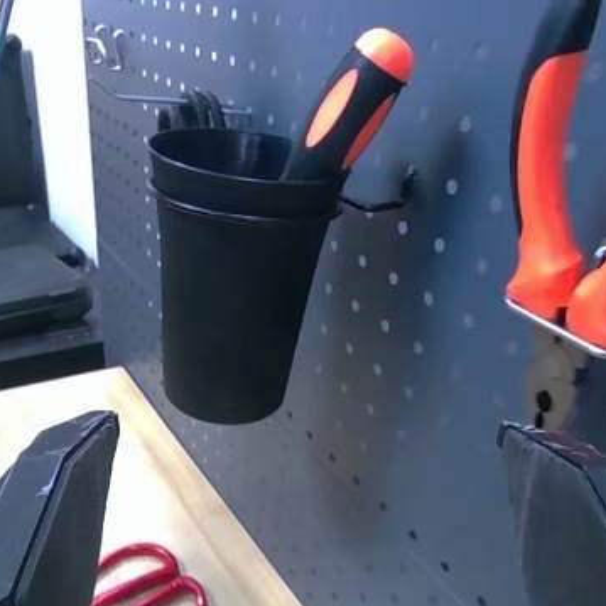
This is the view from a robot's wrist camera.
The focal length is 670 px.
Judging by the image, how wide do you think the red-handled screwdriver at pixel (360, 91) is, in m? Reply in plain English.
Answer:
Probably around 0.024 m.
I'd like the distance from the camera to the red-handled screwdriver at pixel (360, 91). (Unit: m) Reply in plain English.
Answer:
Its depth is about 0.233 m.
